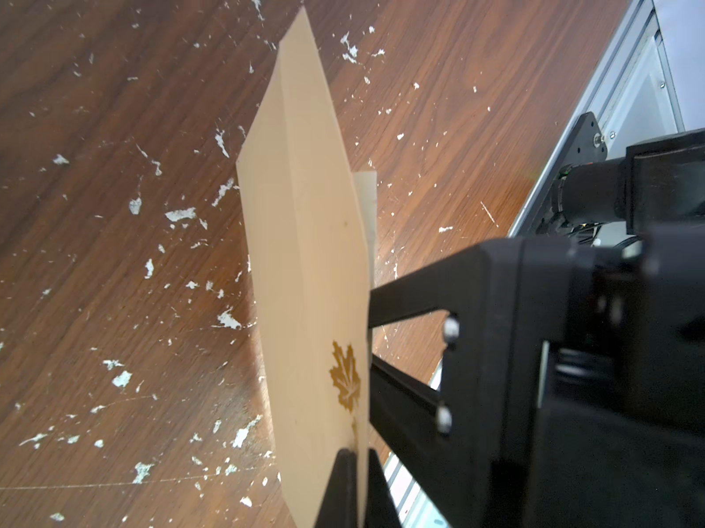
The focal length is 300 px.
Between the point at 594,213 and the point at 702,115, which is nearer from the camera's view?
the point at 594,213

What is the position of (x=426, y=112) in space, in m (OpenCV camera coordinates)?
(0.066, -0.126, 0.266)

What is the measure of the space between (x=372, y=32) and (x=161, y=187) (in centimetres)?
18.9

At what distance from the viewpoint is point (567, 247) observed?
0.052 m

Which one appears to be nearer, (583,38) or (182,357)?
(182,357)

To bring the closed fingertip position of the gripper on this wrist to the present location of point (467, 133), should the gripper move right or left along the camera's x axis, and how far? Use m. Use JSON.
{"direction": "right", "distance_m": 0.112}

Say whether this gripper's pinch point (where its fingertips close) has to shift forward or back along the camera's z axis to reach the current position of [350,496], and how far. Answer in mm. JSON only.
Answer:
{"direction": "back", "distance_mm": 24}

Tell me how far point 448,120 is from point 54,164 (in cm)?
28.5

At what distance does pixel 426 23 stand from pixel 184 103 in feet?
0.680

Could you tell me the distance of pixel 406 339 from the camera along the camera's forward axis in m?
0.281

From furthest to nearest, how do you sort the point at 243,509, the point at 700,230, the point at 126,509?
the point at 243,509 > the point at 126,509 > the point at 700,230

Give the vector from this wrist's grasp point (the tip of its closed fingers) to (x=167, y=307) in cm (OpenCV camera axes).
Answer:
(-11.7, -2.7, 9.2)

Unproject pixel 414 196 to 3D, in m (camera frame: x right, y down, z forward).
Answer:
(0.056, -0.057, 0.270)

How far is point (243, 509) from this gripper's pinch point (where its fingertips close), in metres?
0.195

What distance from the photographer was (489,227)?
1.052 feet

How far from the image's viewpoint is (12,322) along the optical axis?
15.3 centimetres

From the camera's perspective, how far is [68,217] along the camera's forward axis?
160 mm

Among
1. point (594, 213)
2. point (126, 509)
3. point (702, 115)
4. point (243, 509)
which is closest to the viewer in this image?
point (126, 509)

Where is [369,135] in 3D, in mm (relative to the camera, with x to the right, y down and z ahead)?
(14, -97, 241)

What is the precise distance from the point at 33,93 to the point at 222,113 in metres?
0.087

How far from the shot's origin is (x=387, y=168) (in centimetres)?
25.3

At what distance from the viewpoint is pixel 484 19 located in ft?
0.947

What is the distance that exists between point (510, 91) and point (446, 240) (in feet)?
0.544

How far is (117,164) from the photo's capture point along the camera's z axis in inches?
6.62

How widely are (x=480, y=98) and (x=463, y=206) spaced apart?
99 mm

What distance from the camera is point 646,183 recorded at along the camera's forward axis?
10.92 inches

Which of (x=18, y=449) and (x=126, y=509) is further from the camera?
(x=126, y=509)
